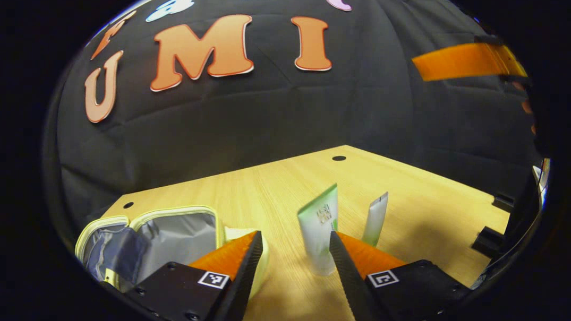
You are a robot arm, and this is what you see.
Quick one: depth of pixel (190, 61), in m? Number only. 0.435
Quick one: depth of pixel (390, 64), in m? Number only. 0.617
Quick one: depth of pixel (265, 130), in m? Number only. 0.654
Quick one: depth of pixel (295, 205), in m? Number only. 0.386
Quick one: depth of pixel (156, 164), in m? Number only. 0.555
